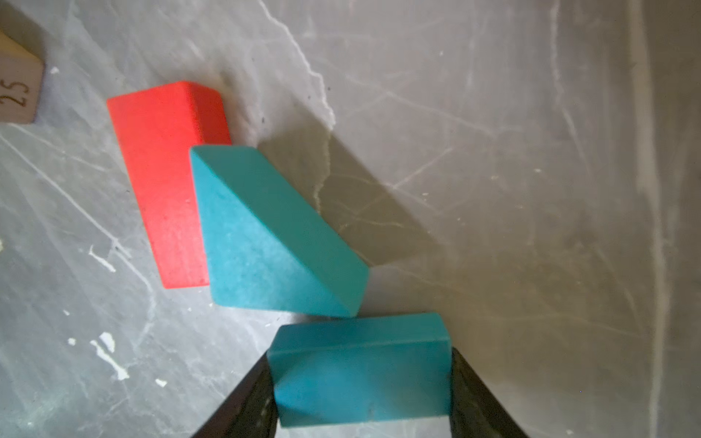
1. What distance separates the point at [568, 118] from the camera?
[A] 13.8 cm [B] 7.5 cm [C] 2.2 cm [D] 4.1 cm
B
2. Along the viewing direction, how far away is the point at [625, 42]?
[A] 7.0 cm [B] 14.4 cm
A
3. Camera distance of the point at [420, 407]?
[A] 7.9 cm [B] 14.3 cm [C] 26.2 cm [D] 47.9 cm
A
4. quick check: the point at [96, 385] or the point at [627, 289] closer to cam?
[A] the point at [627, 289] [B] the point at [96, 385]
A
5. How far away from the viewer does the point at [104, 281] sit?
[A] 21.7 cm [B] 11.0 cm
B
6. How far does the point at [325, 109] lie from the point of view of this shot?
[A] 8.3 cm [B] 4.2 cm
A
